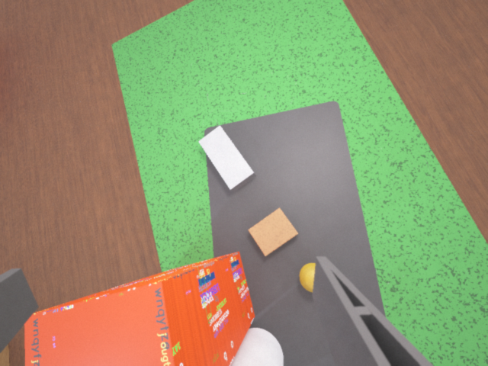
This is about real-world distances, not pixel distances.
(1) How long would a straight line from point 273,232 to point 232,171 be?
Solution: 127 mm
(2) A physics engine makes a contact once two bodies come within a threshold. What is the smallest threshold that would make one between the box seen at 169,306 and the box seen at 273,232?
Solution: 39 mm
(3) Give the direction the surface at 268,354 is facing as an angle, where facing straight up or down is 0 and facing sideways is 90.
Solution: 87 deg
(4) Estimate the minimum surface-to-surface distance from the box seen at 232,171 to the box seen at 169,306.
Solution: 108 mm
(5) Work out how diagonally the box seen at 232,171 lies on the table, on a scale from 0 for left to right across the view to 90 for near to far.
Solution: 56 deg
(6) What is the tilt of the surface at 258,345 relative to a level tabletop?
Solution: 87 deg
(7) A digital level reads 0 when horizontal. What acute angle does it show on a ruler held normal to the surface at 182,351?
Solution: 0 deg
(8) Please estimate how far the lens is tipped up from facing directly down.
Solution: 17 deg
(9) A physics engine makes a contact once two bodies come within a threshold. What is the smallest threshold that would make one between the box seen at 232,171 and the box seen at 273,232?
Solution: 75 mm
